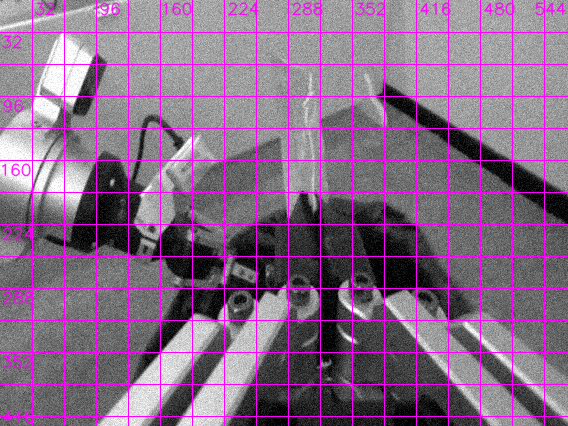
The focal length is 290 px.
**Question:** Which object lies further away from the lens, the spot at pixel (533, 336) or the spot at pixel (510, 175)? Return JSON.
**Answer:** {"value": "spot at pixel (510, 175)"}

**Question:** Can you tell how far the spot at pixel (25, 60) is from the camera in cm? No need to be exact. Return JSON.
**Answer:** {"value_cm": 63}

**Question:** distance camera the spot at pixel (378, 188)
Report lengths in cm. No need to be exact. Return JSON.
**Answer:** {"value_cm": 86}

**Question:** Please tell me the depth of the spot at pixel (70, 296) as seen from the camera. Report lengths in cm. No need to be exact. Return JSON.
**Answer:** {"value_cm": 71}

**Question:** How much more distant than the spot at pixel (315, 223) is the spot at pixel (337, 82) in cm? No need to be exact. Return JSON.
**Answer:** {"value_cm": 90}

